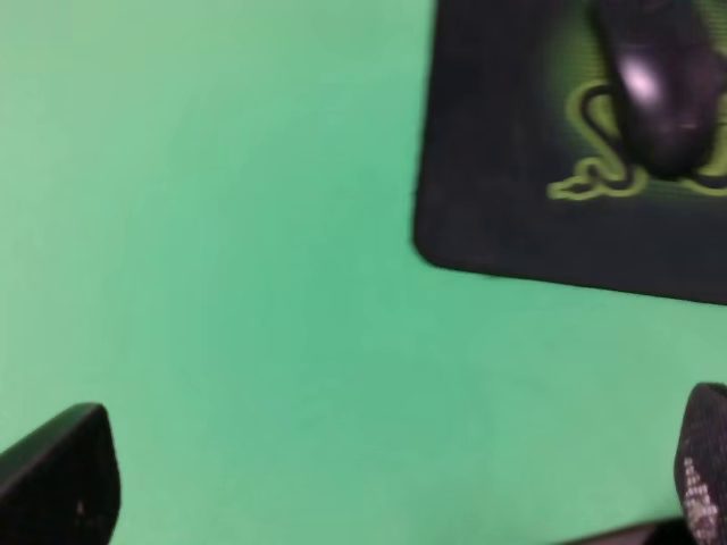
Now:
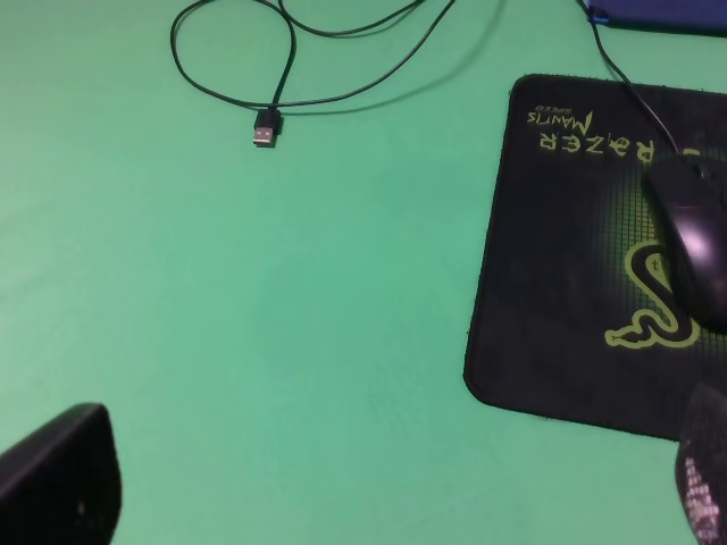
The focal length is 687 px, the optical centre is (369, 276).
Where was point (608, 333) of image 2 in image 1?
[553, 185]
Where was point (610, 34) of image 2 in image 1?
out of view
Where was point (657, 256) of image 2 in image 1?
[604, 97]
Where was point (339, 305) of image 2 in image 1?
[273, 175]
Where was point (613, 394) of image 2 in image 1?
[560, 248]
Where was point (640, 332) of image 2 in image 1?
[586, 182]
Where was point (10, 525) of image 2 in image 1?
on the gripper
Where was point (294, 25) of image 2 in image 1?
out of view
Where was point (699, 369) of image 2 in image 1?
[642, 216]
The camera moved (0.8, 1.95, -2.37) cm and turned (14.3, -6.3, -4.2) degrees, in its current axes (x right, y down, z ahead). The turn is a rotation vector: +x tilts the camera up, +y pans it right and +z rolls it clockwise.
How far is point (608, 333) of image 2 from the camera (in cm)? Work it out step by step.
In image 1: (553, 185)
Lens distortion: small
Corrected for the turn = (553, 185) rotated by (-14.3, 6.3, 4.2) degrees = (637, 374)
Disparity in y = 374 - 333 = 41 px
Pixels from centre = 374 - 276 = 98 px
Depth = (focal length * move down - pixels from centre * move ahead) / disparity = (687 * 1.95 - 98 * (-2.37)) / 41 = (1339.65 - (-232.26)) / 41 = 1571.91 / 41 = 38.3 cm
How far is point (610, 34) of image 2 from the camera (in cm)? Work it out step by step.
In image 1: out of view, so can't triangulate
Depth: about 50.6 cm
